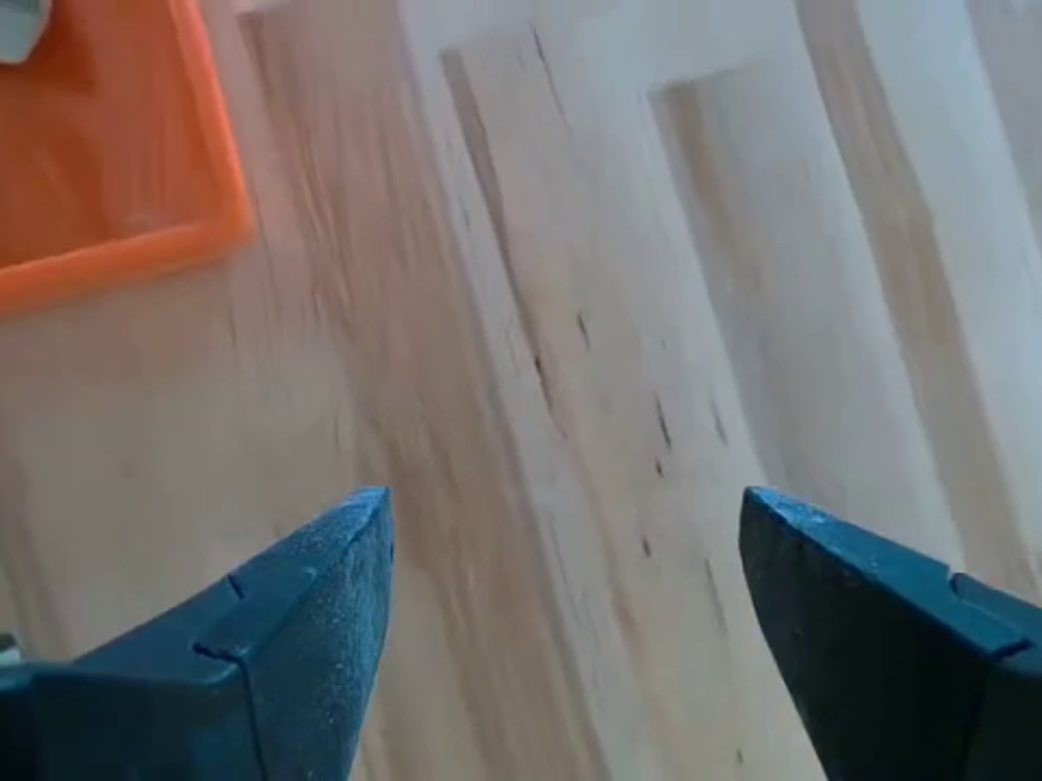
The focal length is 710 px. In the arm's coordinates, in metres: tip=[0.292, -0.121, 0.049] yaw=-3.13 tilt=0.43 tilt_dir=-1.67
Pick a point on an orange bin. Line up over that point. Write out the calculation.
Orange bin: at (24, 183)
Going straight down, the gripper lands at: (542, 487)
Error right in the picture ≈ -0.121 m
Error up in the picture ≈ 0.070 m
Picture right, in the arm's axes = (cos(yaw), sin(yaw)) = (cos(-3.13), sin(-3.13)) = (-1.000, -0.012)
Picture up, in the arm's axes = (-sin(yaw), cos(yaw)) = (0.012, -1.000)
Move = error right × picture right + error up × picture up = -0.121 × (-1.000, -0.012) + 0.070 × (0.012, -1.000) = (0.122, -0.069) m
Target = tip + move = (0.292, -0.121) + (0.122, -0.069) = (0.414, -0.190) m
Distance to move = √(0.122² + (-0.069)²) = 0.140 m
Lined up already (within 0.02 m)? 0.140 ≥ 0.02, so no
